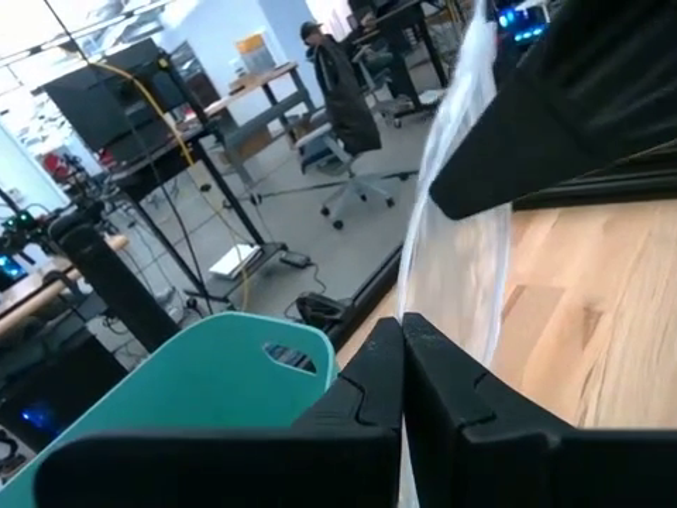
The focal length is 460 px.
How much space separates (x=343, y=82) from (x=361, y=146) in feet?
1.256

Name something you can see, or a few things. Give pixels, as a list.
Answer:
- clear plastic film [460,275]

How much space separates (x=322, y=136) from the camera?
284.8 centimetres

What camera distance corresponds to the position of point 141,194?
8.415ft

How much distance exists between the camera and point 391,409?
62 millimetres

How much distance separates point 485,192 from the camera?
0.369ft

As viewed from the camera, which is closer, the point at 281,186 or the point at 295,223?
the point at 295,223

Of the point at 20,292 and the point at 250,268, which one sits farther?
the point at 250,268

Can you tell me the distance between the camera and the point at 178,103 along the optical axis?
246.3 centimetres

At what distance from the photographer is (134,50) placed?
2376 millimetres

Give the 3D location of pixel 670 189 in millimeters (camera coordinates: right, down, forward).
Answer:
(292, -57, 384)

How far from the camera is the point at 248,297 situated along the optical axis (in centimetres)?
284.9

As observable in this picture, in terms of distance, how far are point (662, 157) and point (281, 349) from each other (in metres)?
0.394

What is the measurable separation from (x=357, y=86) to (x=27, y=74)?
2782 mm

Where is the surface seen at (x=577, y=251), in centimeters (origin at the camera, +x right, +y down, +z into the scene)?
(21.1, -0.2, 39.1)

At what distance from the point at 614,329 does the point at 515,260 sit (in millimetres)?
130

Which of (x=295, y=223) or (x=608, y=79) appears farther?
(x=295, y=223)

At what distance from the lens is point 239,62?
473.9cm
